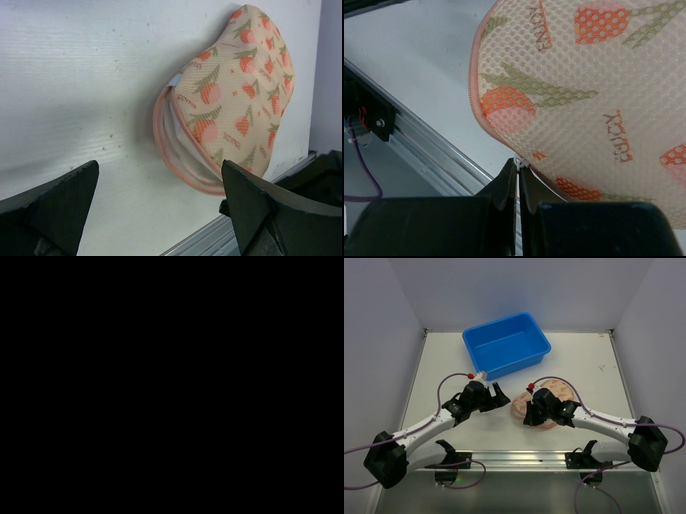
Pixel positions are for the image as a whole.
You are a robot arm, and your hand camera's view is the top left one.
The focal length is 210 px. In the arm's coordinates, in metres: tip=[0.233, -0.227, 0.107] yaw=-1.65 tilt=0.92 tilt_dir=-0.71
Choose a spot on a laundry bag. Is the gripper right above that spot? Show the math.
Laundry bag: pixel (240, 96)
Going straight down, the gripper lands at: (103, 142)
Error right in the image ≈ 0.136 m
Error up in the image ≈ 0.050 m
Image right, in the arm's axes = (cos(yaw), sin(yaw)) = (cos(-1.65), sin(-1.65)) = (-0.079, -0.997)
Image up, in the arm's axes = (-sin(yaw), cos(yaw)) = (0.997, -0.079)
Move = error right * image right + error up * image up = 0.136 * (-0.079, -0.997) + 0.050 * (0.997, -0.079) = (0.039, -0.140) m
Target = tip + move = (0.233, -0.227) + (0.039, -0.140) = (0.272, -0.367) m
Distance to move = sqrt(0.039^2 + (-0.140)^2) = 0.145 m
Lined up (within 0.02 m)? 0.145 >= 0.02, so no
